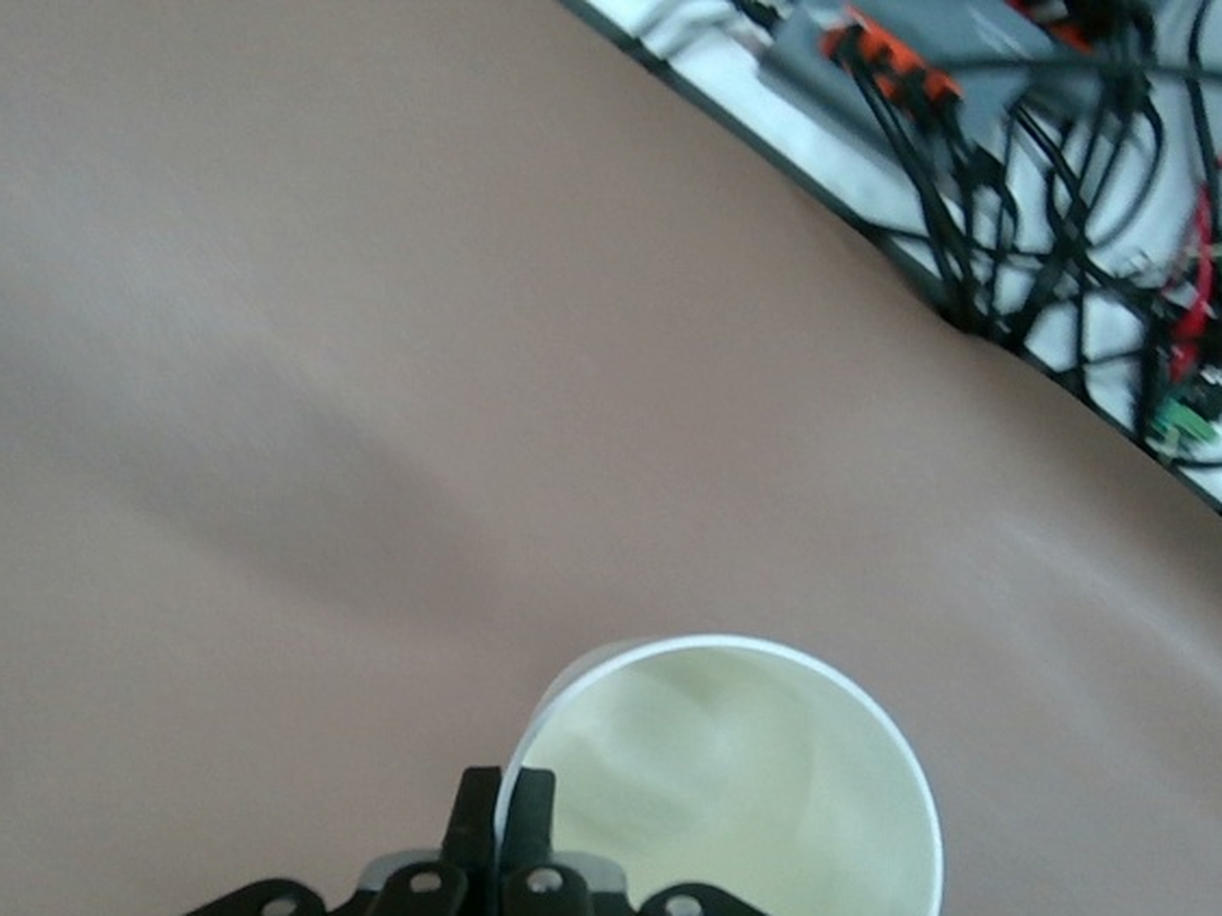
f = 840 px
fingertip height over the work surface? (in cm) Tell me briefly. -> The tool tip's height over the work surface is 18.4 centimeters.
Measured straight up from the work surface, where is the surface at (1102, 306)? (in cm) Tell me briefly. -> The surface at (1102, 306) is 0.0 centimeters above the work surface.
